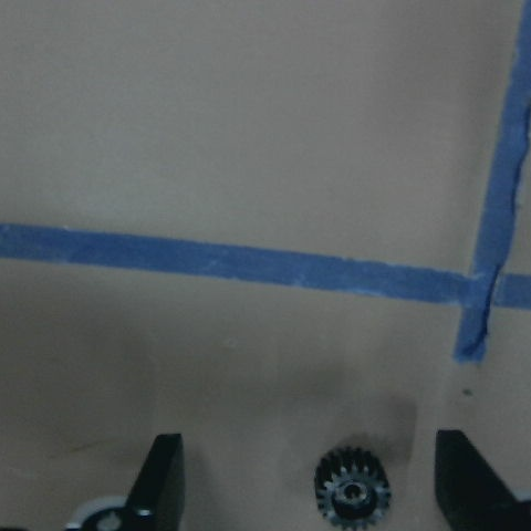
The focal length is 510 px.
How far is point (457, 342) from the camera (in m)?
0.146
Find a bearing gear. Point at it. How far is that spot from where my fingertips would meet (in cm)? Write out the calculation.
Where the fingertips would meet: pixel (307, 451), depth ≈ 16.0 cm
Bearing gear: pixel (351, 486), depth ≈ 15.3 cm
Ahead = object depth − fingertip depth = 15.3 − 16.0 = -0.7 cm
Right of the fingertips ≈ 1.3 cm
Down from the fingertips ≈ 0.8 cm
Straight-line distance = √(ahead² + right² + down²) = √((-0.7)² + 1.3² + 0.8²) = 1.7 cm
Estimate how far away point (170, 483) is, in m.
0.131
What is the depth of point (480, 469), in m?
0.125
